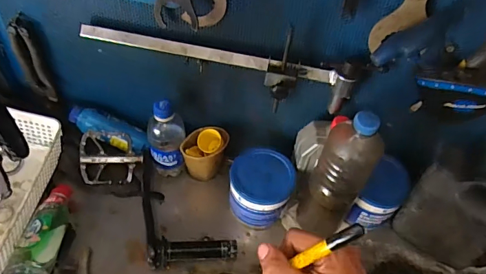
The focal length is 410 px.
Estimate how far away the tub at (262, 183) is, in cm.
68.0
